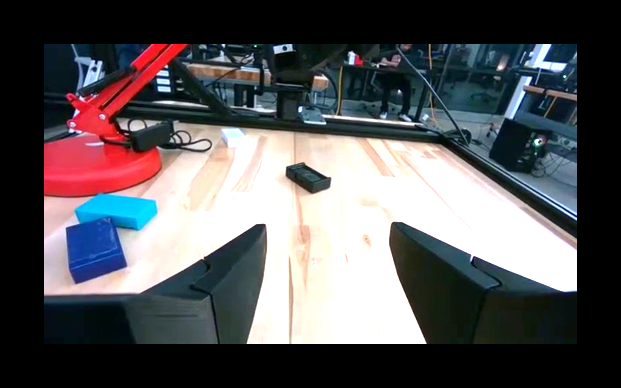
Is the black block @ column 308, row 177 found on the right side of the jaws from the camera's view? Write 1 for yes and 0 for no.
0
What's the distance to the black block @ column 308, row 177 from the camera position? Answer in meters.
Estimated at 0.383 m.
